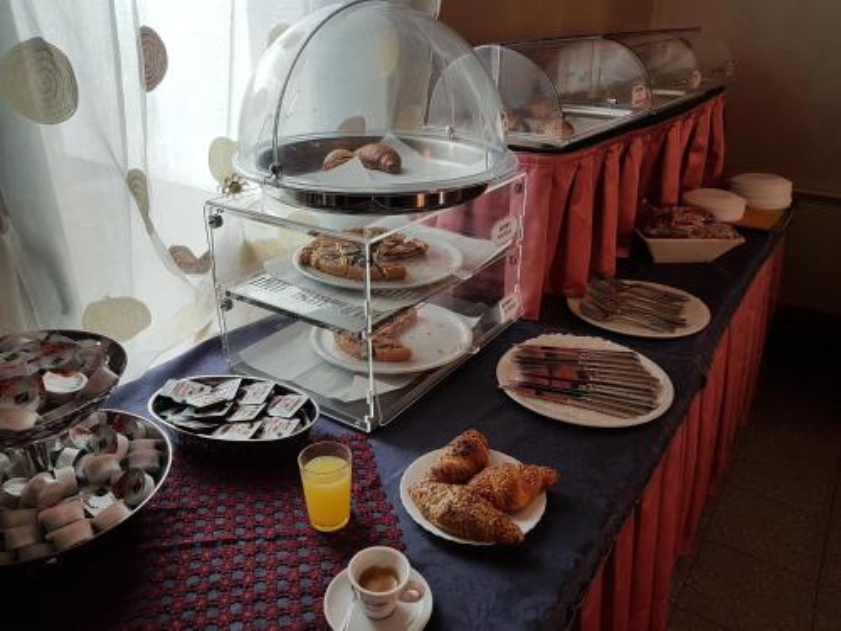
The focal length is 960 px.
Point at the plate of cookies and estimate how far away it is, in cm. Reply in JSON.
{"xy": [386, 265], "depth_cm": 149.0}
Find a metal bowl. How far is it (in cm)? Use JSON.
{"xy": [239, 445], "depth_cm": 130.1}
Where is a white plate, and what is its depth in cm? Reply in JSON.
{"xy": [576, 411], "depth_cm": 143.2}
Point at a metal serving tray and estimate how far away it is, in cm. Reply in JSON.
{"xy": [380, 194], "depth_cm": 132.7}
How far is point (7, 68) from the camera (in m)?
1.23
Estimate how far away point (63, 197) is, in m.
1.32
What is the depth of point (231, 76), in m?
1.50
